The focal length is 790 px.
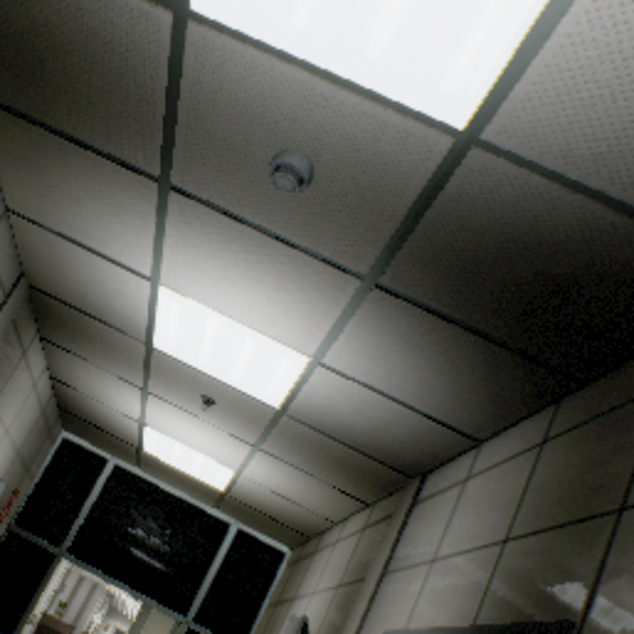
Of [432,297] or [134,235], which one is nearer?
[432,297]

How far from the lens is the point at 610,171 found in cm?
261

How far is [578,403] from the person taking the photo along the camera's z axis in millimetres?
3630

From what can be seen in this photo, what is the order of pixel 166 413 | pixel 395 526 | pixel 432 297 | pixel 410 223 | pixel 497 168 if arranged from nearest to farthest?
pixel 497 168 → pixel 410 223 → pixel 432 297 → pixel 395 526 → pixel 166 413

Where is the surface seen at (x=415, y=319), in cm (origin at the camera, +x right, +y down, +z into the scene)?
(40, 3, 371)

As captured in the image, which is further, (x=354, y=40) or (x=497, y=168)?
(x=497, y=168)

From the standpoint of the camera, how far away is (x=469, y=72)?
2.48m

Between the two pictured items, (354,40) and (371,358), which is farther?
(371,358)

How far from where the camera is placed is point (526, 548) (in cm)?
329

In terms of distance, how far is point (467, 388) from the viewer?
4060 millimetres

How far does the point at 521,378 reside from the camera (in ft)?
12.4

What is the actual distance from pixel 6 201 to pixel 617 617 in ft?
11.7

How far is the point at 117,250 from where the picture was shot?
4.29 meters

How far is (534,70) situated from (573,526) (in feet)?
5.21

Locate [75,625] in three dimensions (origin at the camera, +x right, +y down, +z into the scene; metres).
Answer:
(-10.20, 13.10, 30.96)

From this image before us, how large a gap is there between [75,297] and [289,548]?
192 inches

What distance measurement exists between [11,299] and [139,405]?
73.3 inches

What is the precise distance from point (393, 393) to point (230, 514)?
4867 mm

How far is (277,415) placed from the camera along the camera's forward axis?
18.0ft

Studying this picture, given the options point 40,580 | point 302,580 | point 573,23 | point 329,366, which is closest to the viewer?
point 573,23

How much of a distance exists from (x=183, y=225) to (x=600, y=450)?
2006 millimetres

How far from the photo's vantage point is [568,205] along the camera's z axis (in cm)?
279

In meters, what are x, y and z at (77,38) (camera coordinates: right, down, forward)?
(-0.91, -1.03, 2.95)
